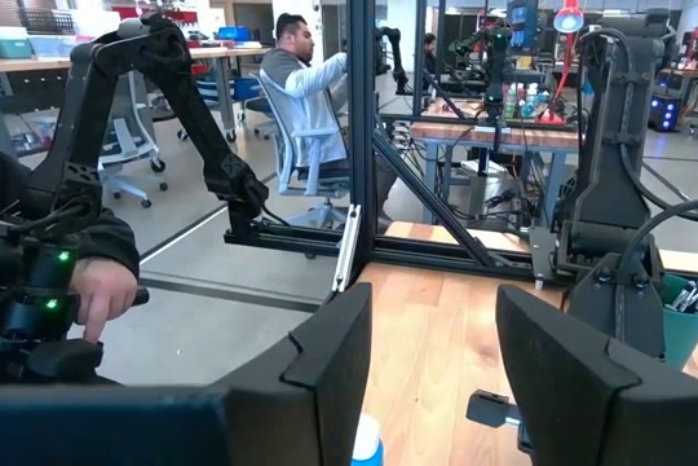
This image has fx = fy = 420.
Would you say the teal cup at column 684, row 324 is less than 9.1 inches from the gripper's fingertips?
no
